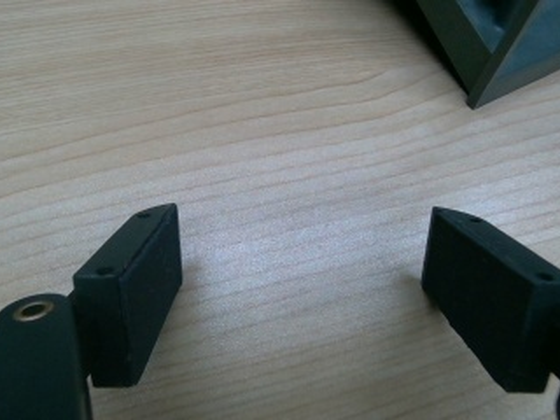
**Question:** In the actual world, point [326, 137] is how far from point [177, 39]?
(1) 5 cm
(2) 8 cm
**Answer:** (2)

**Question:** Give me the range from the camera to point [95, 275].
(1) 3 cm
(2) 29 cm
(3) 13 cm
(4) 6 cm
**Answer:** (4)

**Question:** What's the as-the-crow-flies distance from point [532, 102] to point [238, 23]?
(1) 12 cm
(2) 3 cm
(3) 2 cm
(4) 6 cm
**Answer:** (1)

**Question:** How far is point [238, 23] from where the picture was taken?
(1) 34 cm
(2) 4 cm
(3) 8 cm
(4) 16 cm
**Answer:** (4)

**Question:** Is point [326, 137] set back farther from the camera than point [177, 39]?
(1) No
(2) Yes
**Answer:** (1)

**Question:** Check whether the distance from the camera to point [532, 102] exceeds 6 cm.
(1) Yes
(2) No
**Answer:** (1)

